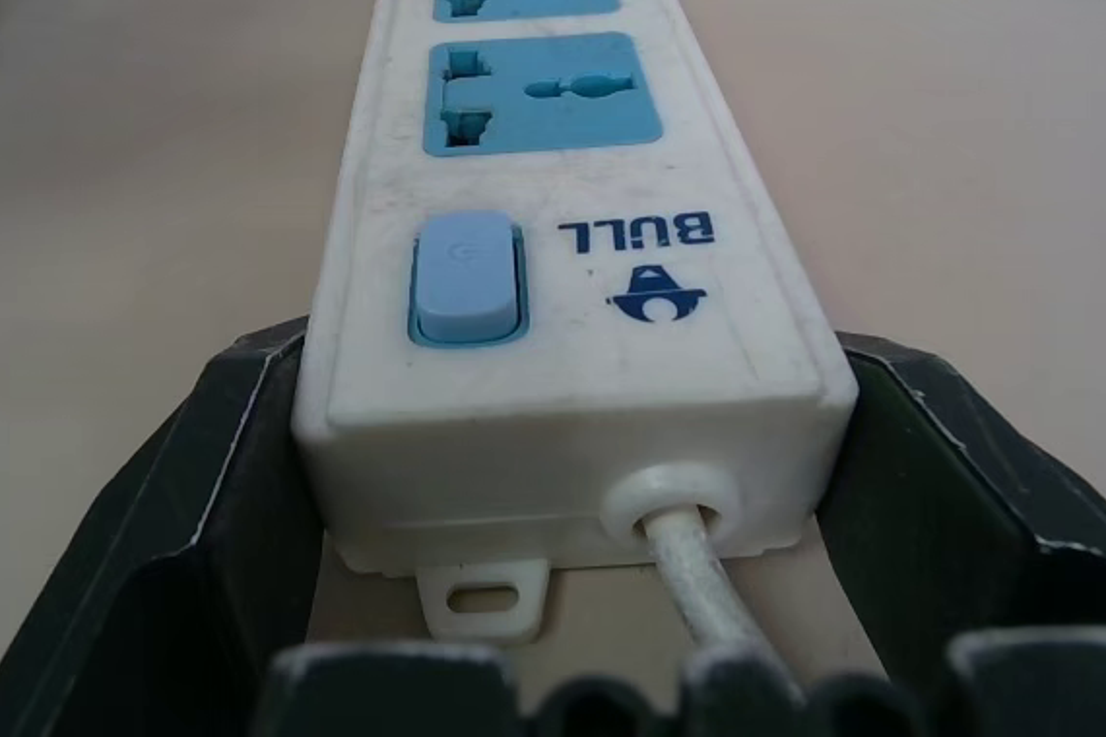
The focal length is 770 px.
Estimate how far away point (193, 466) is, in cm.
6.2
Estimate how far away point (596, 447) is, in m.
0.074
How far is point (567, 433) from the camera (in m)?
0.073
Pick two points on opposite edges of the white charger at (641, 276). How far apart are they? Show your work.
Actual size ≈ 5.6 cm
Edges: (333, 215), (820, 312)
Size in the image = √((820 - 333)² + (312 - 215)²) = 497 px
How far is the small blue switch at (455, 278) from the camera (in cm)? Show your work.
Actual size ≈ 1.0 cm
Edges: (416, 278), (515, 278)
Size in the image = 515 - 416 = 99 px
Distance from the camera = focal length · actual size / size in the image = 770 · 1.0 / 99 = 7.8 cm
